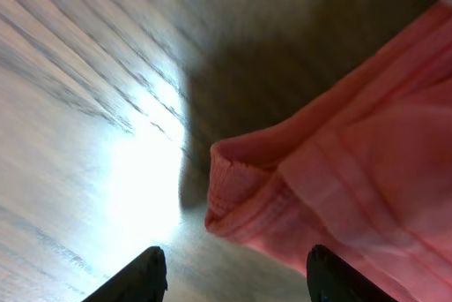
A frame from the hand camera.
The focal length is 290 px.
Would you say the orange cloth near <376, 177> is left or right of the gripper?
Options: left | right
right
I'm the arm. In my wrist camera, how far is the orange cloth near <376, 177> above or below where I'm pointing?
Options: down by 0.03 meters | up by 0.03 meters
up by 0.03 meters
What's the distance from my viewpoint to the orange cloth near <376, 177>?
Options: 0.14 meters | 0.08 meters
0.08 meters
